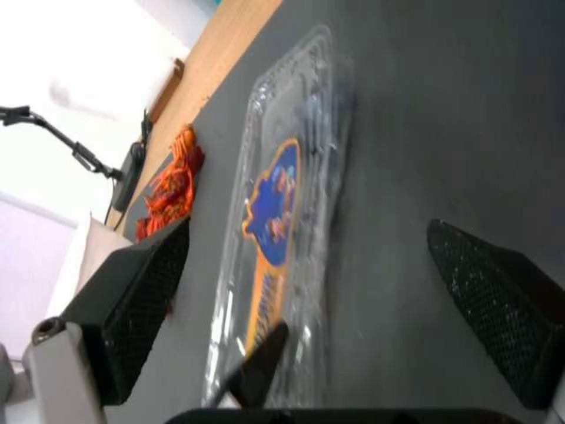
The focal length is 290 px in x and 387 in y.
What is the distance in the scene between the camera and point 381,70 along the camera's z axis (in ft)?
0.681

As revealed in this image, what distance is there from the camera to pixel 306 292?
0.634 feet

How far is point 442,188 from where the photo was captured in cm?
15.2

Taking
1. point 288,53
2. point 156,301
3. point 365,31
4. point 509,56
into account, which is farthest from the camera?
point 288,53

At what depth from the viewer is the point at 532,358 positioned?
7.2 centimetres

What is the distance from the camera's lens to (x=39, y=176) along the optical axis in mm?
968

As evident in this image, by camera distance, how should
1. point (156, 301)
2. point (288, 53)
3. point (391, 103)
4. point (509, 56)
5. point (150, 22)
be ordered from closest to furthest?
1. point (156, 301)
2. point (509, 56)
3. point (391, 103)
4. point (288, 53)
5. point (150, 22)

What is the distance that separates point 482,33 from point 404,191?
0.079 metres

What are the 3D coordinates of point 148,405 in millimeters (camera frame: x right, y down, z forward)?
(-160, 168, 335)

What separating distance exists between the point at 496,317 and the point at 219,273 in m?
0.250

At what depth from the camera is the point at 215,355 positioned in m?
0.260

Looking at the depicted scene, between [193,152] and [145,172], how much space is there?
1.136 feet

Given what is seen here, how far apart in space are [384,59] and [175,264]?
185 mm

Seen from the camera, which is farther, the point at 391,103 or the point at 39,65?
the point at 39,65

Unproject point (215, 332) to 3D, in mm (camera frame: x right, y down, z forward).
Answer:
(-65, 83, 271)

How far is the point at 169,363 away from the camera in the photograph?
324 millimetres

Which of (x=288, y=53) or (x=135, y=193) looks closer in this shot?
(x=288, y=53)

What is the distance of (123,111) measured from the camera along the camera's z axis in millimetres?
810

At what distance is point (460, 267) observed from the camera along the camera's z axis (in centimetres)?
10.0

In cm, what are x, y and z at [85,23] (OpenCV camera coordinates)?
(-44.9, -32.8, 63.6)

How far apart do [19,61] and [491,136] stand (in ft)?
3.162

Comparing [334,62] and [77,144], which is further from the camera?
[77,144]

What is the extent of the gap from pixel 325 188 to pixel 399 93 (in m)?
0.069
